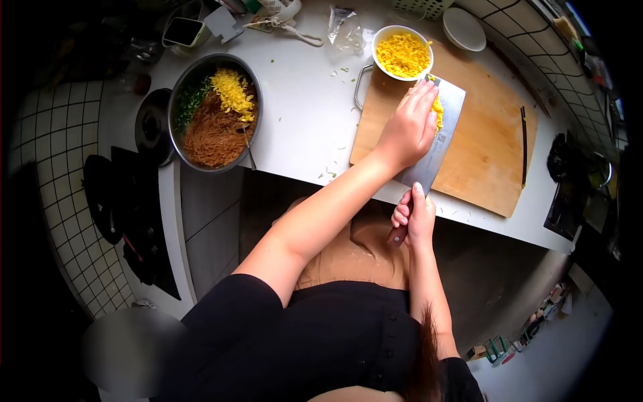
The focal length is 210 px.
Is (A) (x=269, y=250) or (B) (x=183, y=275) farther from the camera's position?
(B) (x=183, y=275)

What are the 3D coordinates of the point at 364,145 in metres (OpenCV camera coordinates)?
(0.103, -0.119, 0.442)

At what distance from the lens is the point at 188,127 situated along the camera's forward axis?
17.68 inches

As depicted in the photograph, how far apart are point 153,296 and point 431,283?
4.161 ft

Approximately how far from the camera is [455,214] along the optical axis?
48.1 cm

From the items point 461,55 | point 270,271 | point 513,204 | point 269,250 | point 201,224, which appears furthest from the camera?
point 201,224

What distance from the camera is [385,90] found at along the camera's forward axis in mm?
389

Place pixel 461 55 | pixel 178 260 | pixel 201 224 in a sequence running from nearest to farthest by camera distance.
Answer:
pixel 461 55
pixel 178 260
pixel 201 224

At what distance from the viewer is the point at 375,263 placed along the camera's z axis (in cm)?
39.2

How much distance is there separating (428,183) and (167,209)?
0.76 meters

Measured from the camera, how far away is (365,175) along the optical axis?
30.4 centimetres

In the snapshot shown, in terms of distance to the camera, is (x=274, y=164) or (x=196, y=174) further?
(x=196, y=174)

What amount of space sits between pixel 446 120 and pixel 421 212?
166 mm

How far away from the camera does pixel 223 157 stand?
0.44 m

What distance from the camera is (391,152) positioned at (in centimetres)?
28.3

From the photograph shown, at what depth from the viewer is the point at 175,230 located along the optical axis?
1.974 ft

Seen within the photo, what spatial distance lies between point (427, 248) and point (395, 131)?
21.4 cm

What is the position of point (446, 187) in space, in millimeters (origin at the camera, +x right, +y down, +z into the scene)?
(315, -29, 436)

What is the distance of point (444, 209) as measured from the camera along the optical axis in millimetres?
484

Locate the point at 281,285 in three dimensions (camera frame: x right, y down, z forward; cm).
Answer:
(-4.7, 10.8, 23.9)

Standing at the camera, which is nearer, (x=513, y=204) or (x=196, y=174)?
(x=513, y=204)

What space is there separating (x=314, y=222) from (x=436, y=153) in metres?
0.24

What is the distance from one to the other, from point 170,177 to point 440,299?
0.78 meters
